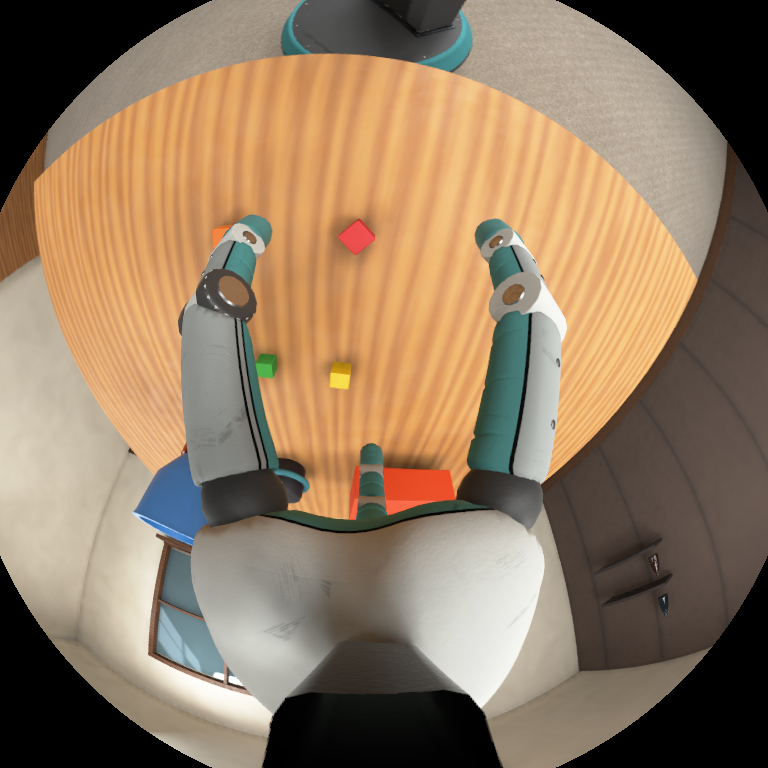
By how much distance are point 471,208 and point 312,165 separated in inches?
7.53

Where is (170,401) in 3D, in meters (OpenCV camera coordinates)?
(-0.490, 0.040, 0.437)

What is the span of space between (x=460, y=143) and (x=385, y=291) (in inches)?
8.52

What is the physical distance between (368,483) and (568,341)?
0.427 metres

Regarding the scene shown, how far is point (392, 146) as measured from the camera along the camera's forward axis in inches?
7.51

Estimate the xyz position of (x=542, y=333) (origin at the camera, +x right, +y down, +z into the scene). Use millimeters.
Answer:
(36, -11, 49)

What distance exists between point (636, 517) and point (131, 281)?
3214 millimetres

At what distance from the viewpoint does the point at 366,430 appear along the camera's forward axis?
50.6cm

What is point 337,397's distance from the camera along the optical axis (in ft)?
1.447

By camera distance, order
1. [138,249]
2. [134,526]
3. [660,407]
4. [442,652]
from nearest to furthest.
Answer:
1. [442,652]
2. [138,249]
3. [660,407]
4. [134,526]

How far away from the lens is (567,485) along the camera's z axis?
225.4 centimetres

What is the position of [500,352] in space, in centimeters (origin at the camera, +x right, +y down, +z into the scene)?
(2.7, -0.7, 5.3)

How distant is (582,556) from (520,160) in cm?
327.6

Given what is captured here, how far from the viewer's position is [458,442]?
0.551 meters

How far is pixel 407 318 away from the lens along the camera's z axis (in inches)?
13.51

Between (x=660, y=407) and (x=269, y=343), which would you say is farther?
(x=660, y=407)

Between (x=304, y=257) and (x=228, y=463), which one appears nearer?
(x=228, y=463)

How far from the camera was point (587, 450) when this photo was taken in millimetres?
2066

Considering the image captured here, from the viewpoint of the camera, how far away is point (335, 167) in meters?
0.205

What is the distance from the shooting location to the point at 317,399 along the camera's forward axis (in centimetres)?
44.3

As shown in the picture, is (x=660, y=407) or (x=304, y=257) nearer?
(x=304, y=257)

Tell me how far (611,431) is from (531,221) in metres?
2.697

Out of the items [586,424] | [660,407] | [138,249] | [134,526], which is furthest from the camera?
[134,526]
